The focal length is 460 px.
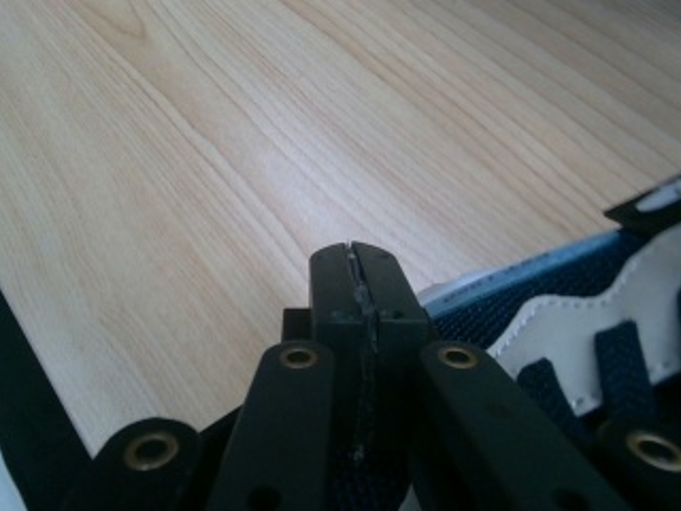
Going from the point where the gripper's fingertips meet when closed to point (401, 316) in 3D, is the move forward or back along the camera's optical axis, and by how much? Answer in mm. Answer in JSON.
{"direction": "back", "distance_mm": 34}

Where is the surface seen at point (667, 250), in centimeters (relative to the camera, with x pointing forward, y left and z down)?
(9.6, -6.4, -0.1)

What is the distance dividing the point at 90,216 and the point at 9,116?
6.5cm

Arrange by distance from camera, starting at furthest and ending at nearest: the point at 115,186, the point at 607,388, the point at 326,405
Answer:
the point at 115,186 > the point at 607,388 > the point at 326,405

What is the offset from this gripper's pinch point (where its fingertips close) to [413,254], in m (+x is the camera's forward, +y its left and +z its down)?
(0.040, -0.022, -0.007)

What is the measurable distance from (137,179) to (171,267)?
0.039 meters

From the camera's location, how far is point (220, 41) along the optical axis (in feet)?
0.622

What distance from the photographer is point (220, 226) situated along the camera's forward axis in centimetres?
15.8

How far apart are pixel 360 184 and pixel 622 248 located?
0.084 meters

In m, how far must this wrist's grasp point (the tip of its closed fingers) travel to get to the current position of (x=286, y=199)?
0.059

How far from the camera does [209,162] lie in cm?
16.8

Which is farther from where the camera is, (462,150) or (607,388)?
(462,150)

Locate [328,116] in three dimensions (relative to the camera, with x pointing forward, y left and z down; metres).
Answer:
(0.173, 0.005, -0.052)

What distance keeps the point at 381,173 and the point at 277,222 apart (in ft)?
0.132

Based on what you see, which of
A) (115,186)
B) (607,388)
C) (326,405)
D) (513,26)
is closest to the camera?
(326,405)

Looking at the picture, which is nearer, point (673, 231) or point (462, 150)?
point (673, 231)

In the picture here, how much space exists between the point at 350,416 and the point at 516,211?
10.4 centimetres

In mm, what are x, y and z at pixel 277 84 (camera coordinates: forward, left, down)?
(180, 25, -67)

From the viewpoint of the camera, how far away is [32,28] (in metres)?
0.197

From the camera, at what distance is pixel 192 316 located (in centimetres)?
14.7

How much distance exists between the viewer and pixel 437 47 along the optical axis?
0.184 metres

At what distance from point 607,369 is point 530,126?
104 mm

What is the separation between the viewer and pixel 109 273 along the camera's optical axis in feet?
0.502

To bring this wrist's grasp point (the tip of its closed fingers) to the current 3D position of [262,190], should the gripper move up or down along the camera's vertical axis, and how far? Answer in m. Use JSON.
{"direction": "up", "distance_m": 0.029}

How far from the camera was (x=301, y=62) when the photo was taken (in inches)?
7.22

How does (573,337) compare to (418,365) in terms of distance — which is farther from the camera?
(573,337)

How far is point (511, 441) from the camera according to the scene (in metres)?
0.055
